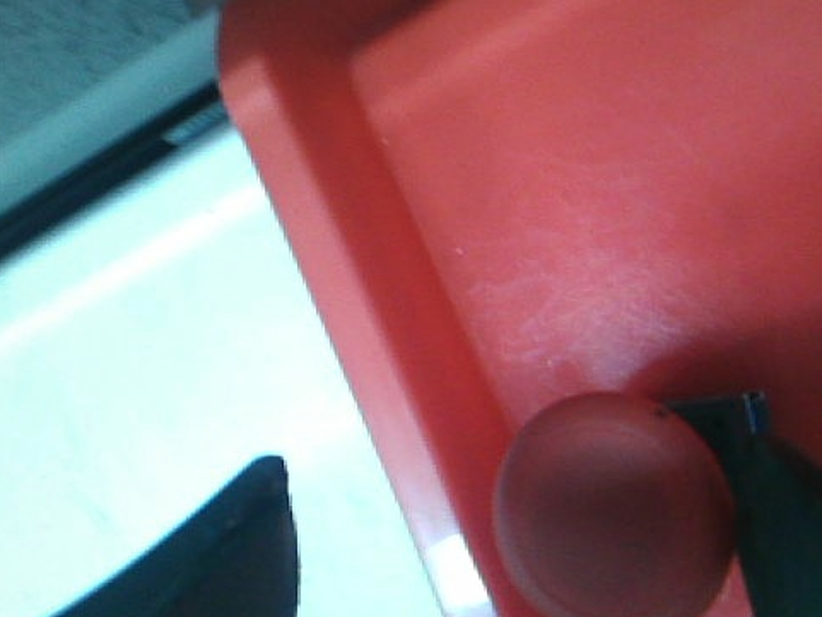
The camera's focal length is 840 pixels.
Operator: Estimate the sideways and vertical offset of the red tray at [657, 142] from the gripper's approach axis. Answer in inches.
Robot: 1.3 in right; 1.1 in up
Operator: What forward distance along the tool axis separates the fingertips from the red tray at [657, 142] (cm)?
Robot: Approximately 11.3 cm
